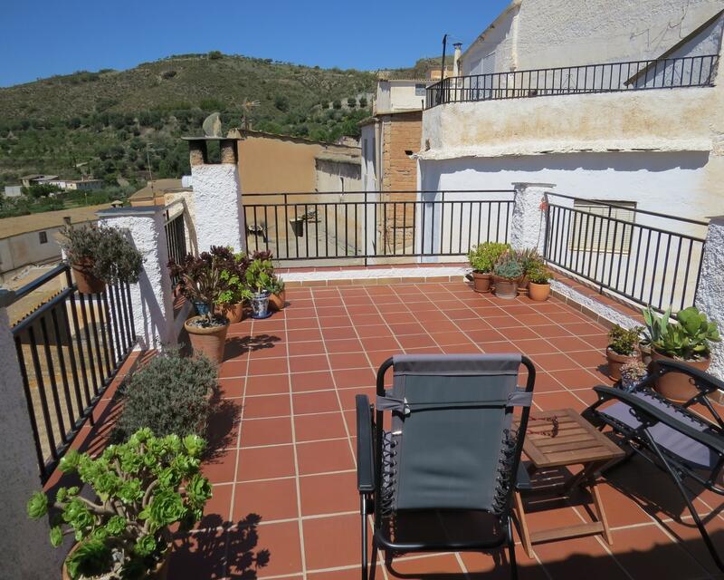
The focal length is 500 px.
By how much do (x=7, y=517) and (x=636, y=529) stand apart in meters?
2.45

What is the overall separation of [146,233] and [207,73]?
147ft

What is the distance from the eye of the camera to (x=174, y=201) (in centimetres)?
509

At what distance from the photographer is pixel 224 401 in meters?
3.34

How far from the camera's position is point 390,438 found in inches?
69.1

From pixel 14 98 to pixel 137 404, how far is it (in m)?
50.7

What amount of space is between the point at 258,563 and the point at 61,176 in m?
40.3

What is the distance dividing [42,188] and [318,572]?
3778cm

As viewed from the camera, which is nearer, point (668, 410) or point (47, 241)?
point (668, 410)

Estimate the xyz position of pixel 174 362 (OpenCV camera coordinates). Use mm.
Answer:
(-1036, 402, 2740)

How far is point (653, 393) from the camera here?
265 cm

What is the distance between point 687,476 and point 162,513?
2077mm

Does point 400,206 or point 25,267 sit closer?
point 400,206

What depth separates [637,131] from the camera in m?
8.67

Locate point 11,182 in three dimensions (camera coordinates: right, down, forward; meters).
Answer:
(-24.24, -7.41, 34.34)

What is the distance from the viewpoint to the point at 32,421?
6.49 ft

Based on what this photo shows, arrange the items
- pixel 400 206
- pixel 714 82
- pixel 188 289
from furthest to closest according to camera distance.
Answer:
pixel 400 206
pixel 714 82
pixel 188 289

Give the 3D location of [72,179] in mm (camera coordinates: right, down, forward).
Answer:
(-19875, -7558, 34156)

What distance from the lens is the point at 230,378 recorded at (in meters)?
3.69

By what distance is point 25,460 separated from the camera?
5.19 ft

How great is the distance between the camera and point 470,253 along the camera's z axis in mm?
5973

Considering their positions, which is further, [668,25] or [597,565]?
[668,25]

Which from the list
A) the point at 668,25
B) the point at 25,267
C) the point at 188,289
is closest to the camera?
the point at 188,289
